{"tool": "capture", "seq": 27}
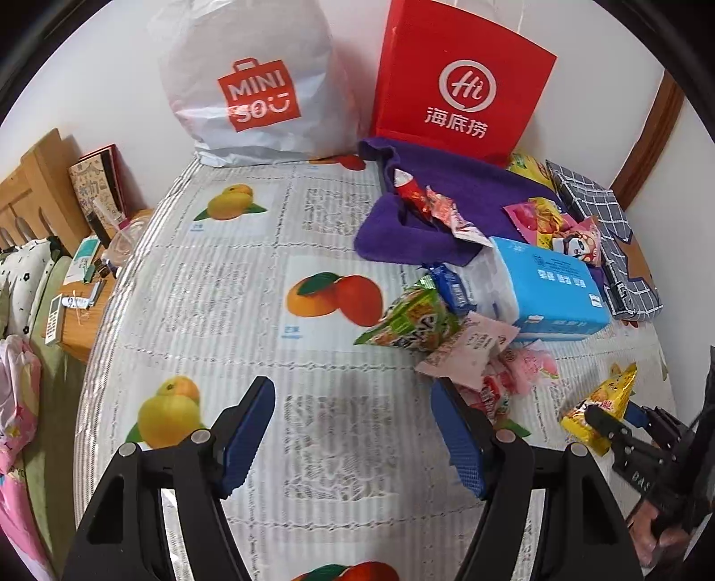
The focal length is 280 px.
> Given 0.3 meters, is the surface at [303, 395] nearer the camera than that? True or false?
True.
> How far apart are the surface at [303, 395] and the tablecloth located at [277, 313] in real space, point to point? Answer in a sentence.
I'd say 0.072 meters.
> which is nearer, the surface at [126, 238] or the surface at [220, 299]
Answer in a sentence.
The surface at [220, 299] is closer.
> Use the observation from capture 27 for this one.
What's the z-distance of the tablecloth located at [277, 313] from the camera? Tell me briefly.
Roughly 0.220 meters.
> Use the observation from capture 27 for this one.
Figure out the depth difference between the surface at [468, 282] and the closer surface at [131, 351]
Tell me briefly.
Around 0.085 meters deeper.
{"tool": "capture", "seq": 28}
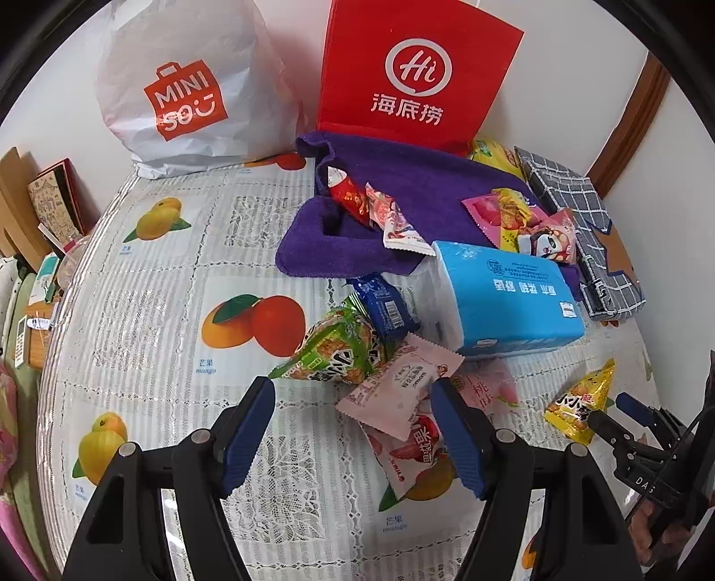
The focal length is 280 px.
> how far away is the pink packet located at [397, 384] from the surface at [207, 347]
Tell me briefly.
0.140 meters
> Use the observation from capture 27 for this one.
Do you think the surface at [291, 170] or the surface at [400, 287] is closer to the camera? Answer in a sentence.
The surface at [400, 287] is the nearer one.
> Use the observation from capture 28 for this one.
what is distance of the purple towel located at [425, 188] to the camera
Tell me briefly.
Estimated at 0.328 meters.
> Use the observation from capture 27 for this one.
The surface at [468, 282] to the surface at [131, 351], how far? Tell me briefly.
About 0.331 meters.
